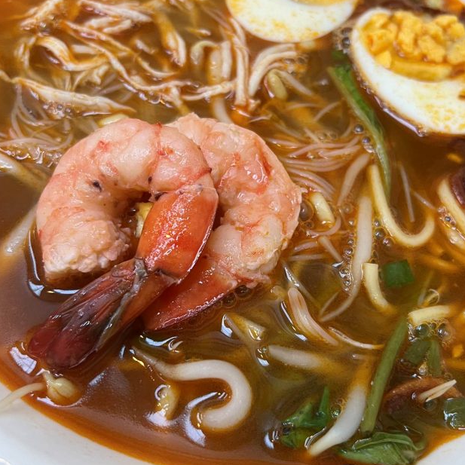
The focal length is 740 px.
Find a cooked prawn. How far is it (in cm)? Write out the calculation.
Pixel: (108, 239)
Endpoints: (54, 366), (167, 128)
Apparent span = sqrt((167 - 54)^2 + (366 - 128)^2) = 263 px
True span: about 6.4 cm
Depth = focal length * true span / apparent span = 740 * 6.4 / 263 = 18.0 cm
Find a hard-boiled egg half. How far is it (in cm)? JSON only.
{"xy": [423, 68], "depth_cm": 25.0}
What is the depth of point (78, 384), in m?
0.180
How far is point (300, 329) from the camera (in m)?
0.198
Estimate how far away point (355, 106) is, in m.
0.243
